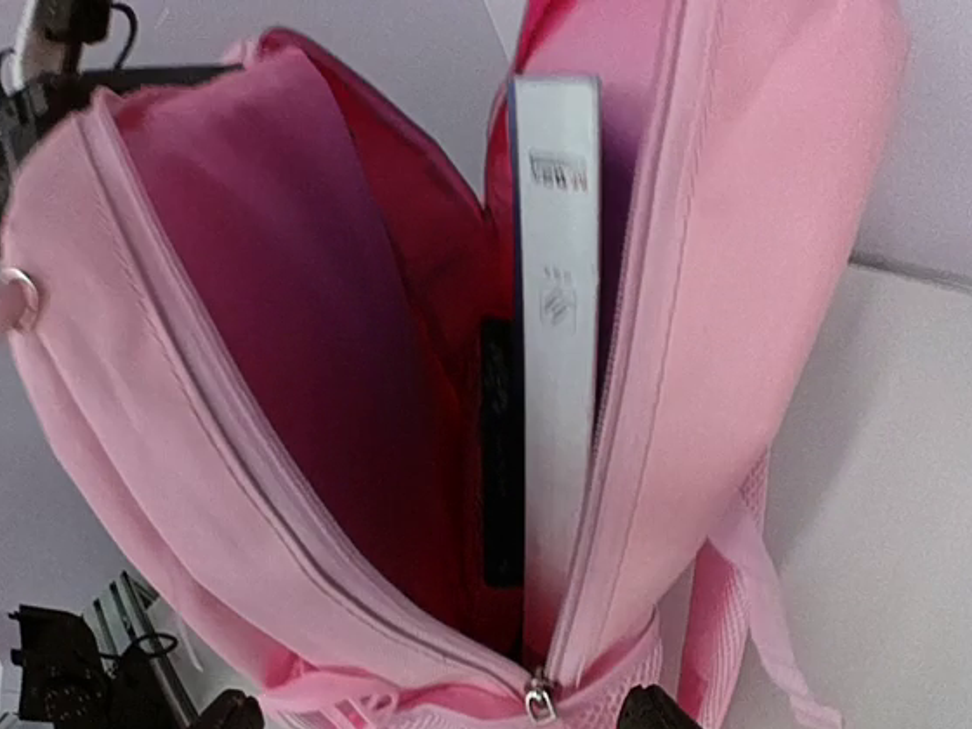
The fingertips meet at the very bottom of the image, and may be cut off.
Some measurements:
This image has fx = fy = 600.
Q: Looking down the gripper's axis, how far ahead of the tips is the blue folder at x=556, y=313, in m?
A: In the pointing direction, the distance still to close between the jaws and the blue folder at x=556, y=313 is 0.074 m.
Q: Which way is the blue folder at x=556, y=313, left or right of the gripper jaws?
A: In the photo, the blue folder at x=556, y=313 is found to the right of the gripper.
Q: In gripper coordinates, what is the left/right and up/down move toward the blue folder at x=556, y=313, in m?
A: The in-plane displacement from the gripper axis to the blue folder at x=556, y=313 amounts to 0.024 m right and 0.048 m up.
